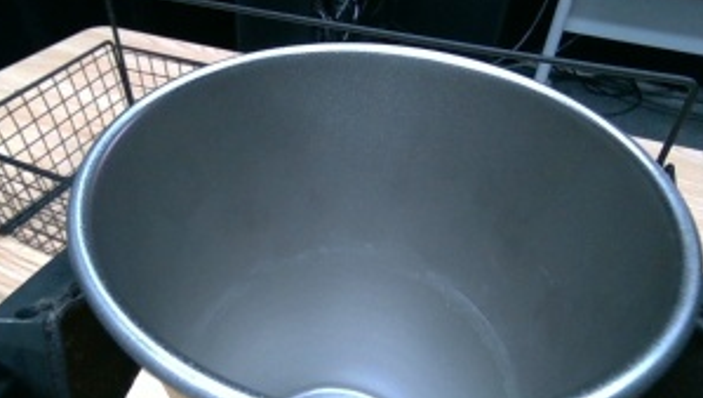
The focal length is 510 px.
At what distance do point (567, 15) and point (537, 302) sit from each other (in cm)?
175.5

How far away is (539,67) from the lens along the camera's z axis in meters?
1.750

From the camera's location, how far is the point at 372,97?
0.355 ft

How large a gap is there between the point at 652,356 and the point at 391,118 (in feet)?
0.226

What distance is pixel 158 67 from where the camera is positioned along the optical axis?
1.694 feet

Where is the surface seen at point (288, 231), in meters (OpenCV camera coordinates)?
(-0.015, 0.008, 0.121)

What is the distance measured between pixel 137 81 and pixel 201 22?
120.2 cm

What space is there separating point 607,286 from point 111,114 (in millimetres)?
449

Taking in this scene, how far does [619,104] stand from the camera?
181.9 cm

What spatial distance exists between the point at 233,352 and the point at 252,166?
0.155 feet

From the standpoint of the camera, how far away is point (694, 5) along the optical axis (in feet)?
4.913

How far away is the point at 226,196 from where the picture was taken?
0.334 feet

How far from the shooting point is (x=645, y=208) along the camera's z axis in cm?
7.8

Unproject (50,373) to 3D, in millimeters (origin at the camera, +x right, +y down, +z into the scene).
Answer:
(-40, 23, 62)

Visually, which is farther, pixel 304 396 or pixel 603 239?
pixel 304 396

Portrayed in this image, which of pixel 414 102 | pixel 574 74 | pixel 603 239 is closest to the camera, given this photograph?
pixel 603 239

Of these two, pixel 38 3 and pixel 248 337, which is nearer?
pixel 248 337

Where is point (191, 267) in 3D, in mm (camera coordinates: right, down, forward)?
(-32, 13, 98)

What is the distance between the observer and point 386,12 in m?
2.054

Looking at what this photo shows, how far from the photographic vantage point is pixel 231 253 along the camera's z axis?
0.360ft

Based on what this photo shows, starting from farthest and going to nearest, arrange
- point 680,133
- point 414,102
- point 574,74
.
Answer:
point 574,74, point 680,133, point 414,102

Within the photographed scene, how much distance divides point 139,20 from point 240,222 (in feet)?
4.907

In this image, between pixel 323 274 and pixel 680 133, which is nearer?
pixel 323 274
